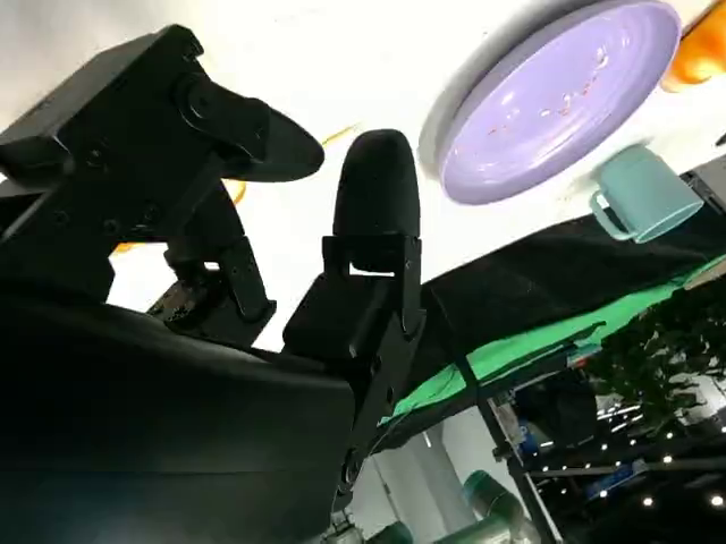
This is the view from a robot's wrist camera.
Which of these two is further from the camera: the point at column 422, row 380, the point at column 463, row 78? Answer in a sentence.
The point at column 422, row 380 lies farther out.

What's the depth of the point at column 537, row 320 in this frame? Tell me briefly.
86.8 centimeters from the camera.

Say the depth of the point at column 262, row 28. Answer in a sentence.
The point at column 262, row 28 sits about 20.9 centimeters away.

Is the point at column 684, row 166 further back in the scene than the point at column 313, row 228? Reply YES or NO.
YES

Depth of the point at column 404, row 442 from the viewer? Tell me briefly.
Close to 121.2 centimeters.

